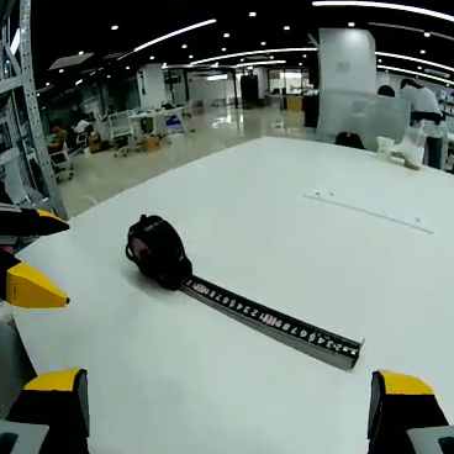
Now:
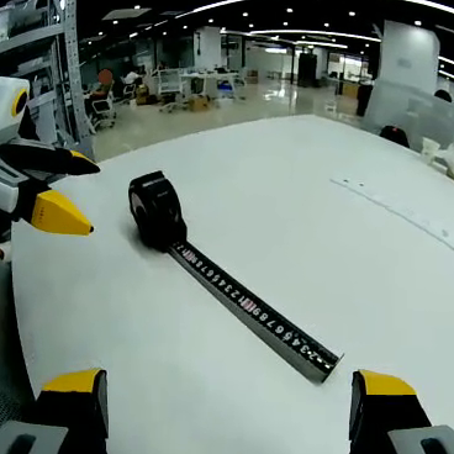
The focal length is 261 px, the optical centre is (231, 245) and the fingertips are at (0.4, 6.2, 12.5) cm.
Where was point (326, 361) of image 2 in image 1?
[352, 348]
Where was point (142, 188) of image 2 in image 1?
[144, 232]
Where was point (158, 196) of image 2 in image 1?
[160, 238]
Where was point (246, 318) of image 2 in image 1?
[270, 332]
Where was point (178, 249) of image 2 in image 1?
[188, 285]
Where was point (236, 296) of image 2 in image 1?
[256, 315]
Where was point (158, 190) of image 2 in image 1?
[159, 232]
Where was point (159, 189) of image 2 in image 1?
[160, 231]
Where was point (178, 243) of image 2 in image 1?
[186, 279]
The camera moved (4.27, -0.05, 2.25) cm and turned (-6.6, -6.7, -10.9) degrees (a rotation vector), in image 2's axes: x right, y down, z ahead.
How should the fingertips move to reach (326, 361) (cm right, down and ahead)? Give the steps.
Match in image 1: (352, 348)
Lens distortion: too large to triangulate
Estimated depth ≈ 19.7 cm
Right of the camera ≈ 8.1 cm
Down from the camera ≈ 9.9 cm
From the fingertips = (right, down, depth) − fingertips = (8.1, 9.9, 19.7) − (0.4, 6.2, 12.5) = (7.7, 3.7, 7.2) cm
Between the fingers? no
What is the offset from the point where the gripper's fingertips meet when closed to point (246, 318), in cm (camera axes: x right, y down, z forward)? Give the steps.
Match in image 1: (270, 332)
Lens distortion: small
Without the rotation = (270, 332) rotated by (6.6, 6.7, 10.9) degrees = (286, 310)
Parallax in x = 286 − 246 = 40 px
Pixels from centre = 286 − 231 = 55 px
Depth = (focal length × move right − pixels from centre × move ahead) / parallax = (261 × 4.27 − 55 × 2.25) / 40 = (1114.47 − 123.75) / 40 = 990.72 / 40 = 24.8 cm
Right of the camera ≈ 1.4 cm
Down from the camera ≈ 7.2 cm
From the fingertips = (right, down, depth) − fingertips = (1.4, 7.2, 24.8) − (0.4, 6.2, 12.5) = (1.0, 1.0, 12.3) cm
Between the fingers? no
